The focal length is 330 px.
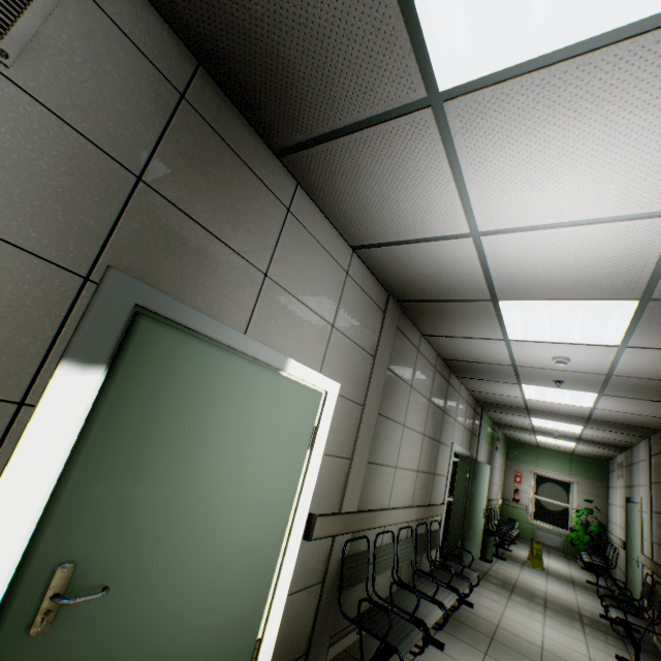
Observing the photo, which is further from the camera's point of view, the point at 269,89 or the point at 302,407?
the point at 302,407

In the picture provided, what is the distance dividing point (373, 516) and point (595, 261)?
2.92 metres

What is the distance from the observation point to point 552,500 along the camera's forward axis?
11.5m

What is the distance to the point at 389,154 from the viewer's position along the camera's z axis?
1813 millimetres

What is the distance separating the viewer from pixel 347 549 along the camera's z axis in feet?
9.74

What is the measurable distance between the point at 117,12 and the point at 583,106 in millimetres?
1919

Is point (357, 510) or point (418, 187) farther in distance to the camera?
point (357, 510)

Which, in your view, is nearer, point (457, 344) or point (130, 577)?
point (130, 577)

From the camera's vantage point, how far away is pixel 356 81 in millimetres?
1489

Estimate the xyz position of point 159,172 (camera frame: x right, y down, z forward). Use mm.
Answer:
(-769, -708, 1486)

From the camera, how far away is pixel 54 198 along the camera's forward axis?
119 cm

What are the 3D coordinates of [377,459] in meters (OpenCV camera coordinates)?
(0.49, 1.35, 3.46)

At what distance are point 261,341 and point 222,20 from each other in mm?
1522

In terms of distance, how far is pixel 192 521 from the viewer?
5.55 feet

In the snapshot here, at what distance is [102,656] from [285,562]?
1141 mm

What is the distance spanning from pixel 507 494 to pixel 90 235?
14655 millimetres

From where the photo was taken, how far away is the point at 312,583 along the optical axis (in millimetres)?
2607

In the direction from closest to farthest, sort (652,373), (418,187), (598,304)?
(418,187), (598,304), (652,373)

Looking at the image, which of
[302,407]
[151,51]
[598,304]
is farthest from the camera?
[598,304]

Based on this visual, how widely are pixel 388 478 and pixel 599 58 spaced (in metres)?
3.68

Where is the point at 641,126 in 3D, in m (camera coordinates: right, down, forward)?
(1.29, -0.84, 1.36)

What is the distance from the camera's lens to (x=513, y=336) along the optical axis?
3635 mm

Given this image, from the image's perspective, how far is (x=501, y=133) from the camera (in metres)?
1.54
